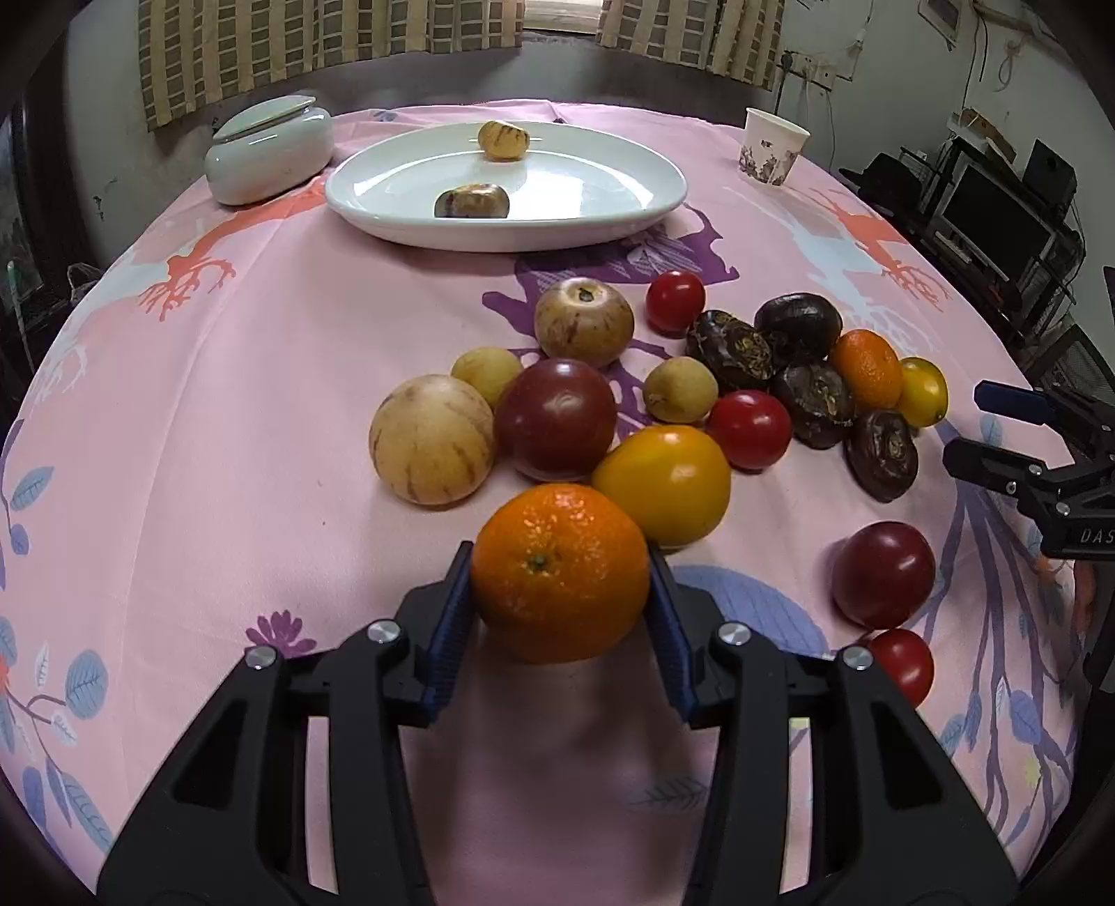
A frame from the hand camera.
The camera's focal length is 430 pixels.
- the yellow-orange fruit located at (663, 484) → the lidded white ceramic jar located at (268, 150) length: 16.1 inches
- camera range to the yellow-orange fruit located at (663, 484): 4.6 inches
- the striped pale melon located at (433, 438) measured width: 1.5 inches
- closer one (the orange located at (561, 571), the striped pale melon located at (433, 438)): the orange
